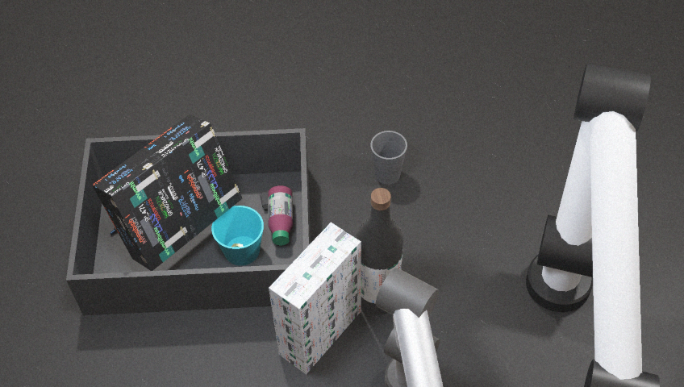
| range to the cup at x=388, y=156 | 184 centimeters |
| width (the box at x=168, y=191) | 22 centimeters |
